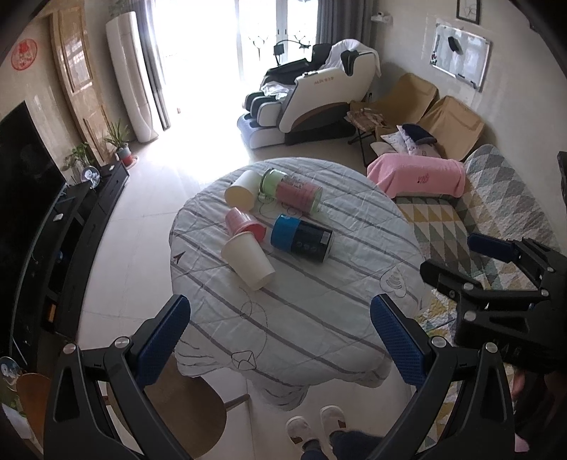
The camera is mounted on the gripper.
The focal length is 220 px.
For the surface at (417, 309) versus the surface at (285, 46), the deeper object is the surface at (285, 46).
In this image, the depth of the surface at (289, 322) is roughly 35 cm.
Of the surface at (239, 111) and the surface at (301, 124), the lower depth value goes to the surface at (301, 124).
